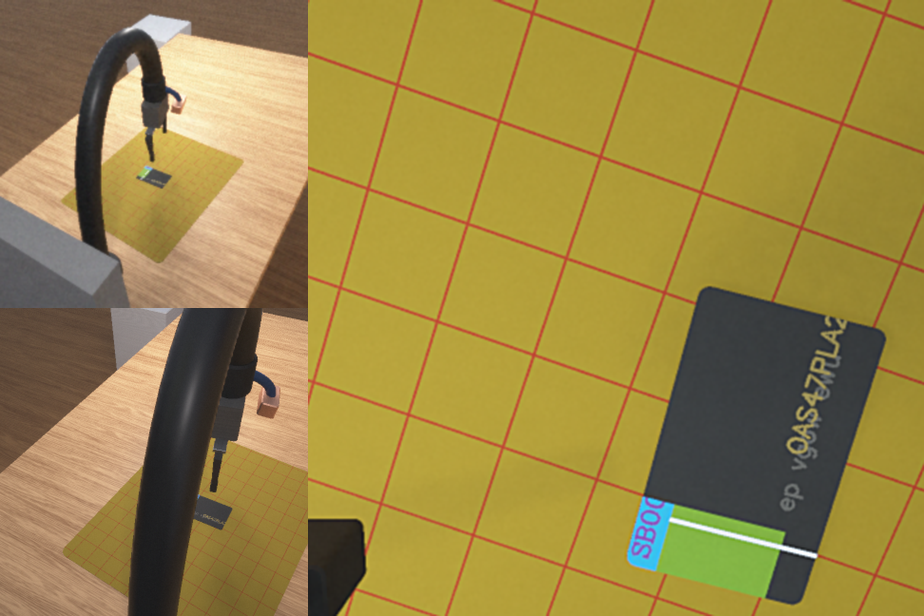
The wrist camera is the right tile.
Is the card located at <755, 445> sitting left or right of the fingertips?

Right

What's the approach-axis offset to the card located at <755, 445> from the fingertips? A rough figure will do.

9 cm

